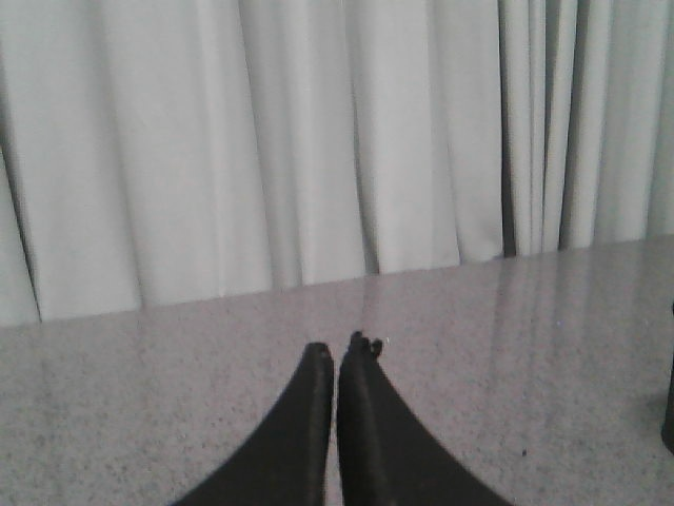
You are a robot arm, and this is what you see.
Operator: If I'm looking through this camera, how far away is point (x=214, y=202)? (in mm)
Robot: 609 mm.
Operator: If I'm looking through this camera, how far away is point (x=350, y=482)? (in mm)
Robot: 90 mm.
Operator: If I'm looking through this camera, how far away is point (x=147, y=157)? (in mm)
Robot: 595 mm.
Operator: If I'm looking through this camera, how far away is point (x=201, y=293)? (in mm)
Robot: 640 mm.
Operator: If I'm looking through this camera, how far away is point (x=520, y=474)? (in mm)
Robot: 332 mm.
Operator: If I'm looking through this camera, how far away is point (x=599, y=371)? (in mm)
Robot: 461 mm.
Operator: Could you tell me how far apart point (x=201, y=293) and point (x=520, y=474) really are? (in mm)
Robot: 426 mm.
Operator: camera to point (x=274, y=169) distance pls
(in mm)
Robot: 652 mm.
